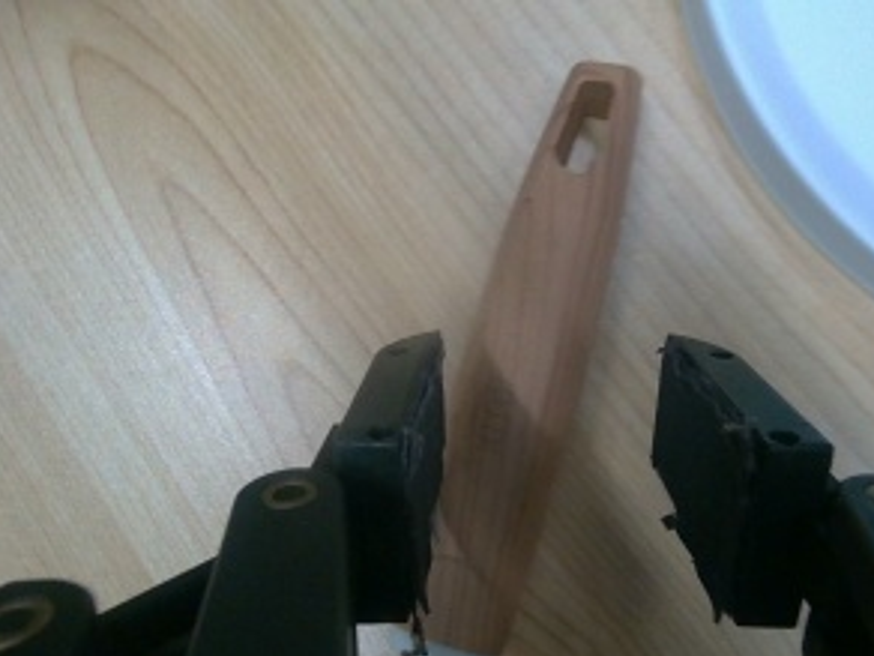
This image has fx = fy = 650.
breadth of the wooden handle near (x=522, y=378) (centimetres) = 2
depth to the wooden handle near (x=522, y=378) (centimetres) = 12
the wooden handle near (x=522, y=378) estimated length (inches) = 5
